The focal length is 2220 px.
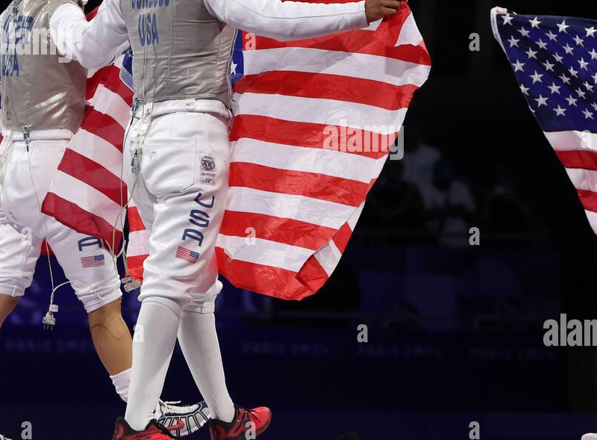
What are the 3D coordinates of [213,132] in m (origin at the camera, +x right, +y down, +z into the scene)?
(-0.28, -0.29, 7.34)

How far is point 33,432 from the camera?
12.3 m

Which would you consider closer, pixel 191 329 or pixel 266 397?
pixel 191 329

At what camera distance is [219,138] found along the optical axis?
738cm

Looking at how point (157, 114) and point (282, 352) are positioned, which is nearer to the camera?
point (157, 114)

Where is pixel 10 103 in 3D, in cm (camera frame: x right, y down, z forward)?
(-108, -44, 832)

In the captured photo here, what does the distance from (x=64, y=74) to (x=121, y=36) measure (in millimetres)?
670

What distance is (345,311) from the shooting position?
1461 cm

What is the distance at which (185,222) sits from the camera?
7.18m

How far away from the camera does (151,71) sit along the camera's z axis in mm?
7403

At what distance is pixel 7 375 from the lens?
44.5 ft

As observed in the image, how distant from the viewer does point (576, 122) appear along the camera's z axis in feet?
29.3

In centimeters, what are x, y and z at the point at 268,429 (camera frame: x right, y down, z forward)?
(-17, 119, 1259)

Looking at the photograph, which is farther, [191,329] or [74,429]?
[74,429]

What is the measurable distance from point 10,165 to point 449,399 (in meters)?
6.27

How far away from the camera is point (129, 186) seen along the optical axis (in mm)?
7558

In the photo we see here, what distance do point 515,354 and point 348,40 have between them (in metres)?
6.57

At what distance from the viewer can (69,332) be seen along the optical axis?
45.5 ft

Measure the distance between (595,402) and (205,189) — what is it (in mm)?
8029

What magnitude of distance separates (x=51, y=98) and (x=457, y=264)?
7262 mm

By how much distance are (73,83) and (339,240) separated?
125 cm
